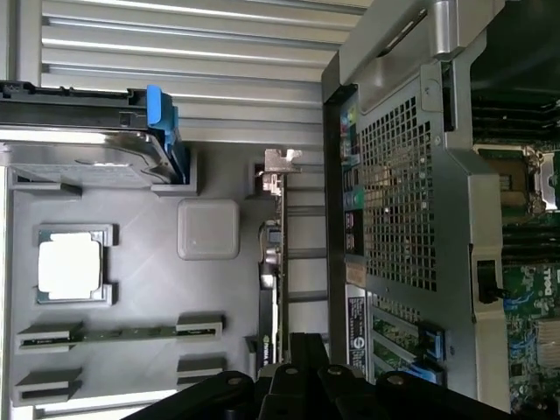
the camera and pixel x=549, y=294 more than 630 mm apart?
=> no
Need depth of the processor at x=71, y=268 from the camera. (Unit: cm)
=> Its depth is about 26.0 cm.
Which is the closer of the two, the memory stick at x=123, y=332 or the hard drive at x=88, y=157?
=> The hard drive, it seems.
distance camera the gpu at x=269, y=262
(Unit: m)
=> The gpu at x=269, y=262 sits about 0.234 m away.
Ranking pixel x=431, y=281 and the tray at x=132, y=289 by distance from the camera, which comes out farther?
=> The tray at x=132, y=289, by depth.
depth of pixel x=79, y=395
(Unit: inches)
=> That's 10.6 in.
